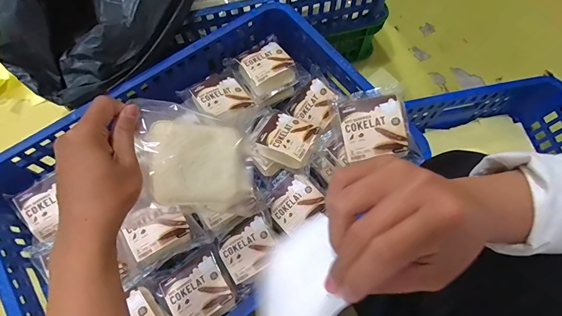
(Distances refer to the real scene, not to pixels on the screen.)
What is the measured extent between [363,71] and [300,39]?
12.59 inches

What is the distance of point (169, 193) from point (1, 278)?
31.7 cm

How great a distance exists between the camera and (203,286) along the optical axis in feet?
1.632

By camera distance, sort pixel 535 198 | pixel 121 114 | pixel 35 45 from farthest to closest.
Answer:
pixel 35 45, pixel 121 114, pixel 535 198

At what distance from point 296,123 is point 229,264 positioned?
27.1 centimetres

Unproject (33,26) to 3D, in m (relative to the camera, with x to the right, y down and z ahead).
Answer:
(-0.392, -0.207, 0.494)

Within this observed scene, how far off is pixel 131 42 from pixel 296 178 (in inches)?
14.07

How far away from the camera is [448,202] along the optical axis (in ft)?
0.562

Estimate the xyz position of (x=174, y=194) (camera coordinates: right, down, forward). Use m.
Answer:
(-0.108, 0.037, 0.317)

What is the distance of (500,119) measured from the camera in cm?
77.2

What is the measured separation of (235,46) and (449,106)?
49.3 cm

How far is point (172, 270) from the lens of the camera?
52.8 centimetres

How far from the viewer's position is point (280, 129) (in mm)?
557

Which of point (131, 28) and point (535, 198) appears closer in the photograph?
point (535, 198)

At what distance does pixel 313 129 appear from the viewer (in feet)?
1.861

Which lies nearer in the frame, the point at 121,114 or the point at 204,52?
the point at 121,114

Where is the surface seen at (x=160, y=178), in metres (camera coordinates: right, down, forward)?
(-0.119, 0.020, 0.309)

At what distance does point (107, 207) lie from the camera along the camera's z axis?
0.824 feet

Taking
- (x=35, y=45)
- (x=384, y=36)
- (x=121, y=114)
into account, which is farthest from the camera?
(x=384, y=36)

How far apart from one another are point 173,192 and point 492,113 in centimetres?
78.4

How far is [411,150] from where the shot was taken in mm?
476

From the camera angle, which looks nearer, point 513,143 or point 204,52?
point 204,52

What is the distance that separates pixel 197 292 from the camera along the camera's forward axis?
494 mm
